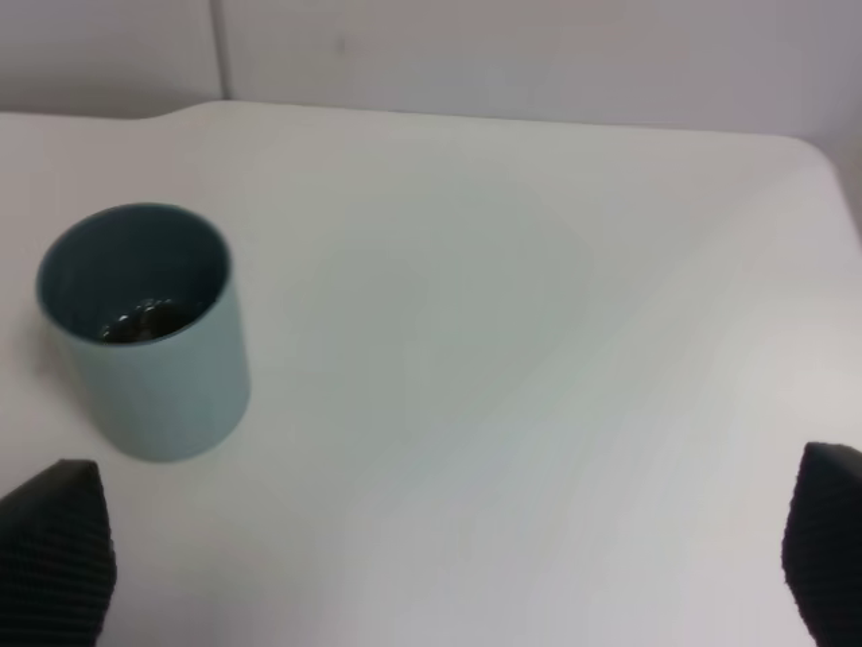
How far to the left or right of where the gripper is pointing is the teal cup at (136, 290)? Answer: Left by 12.8 centimetres.
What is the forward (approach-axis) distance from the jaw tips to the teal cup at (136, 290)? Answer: Around 23.0 centimetres.
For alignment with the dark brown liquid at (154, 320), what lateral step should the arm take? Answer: Left by 12.6 centimetres.
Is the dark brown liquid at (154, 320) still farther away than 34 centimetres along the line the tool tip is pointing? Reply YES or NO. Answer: NO.
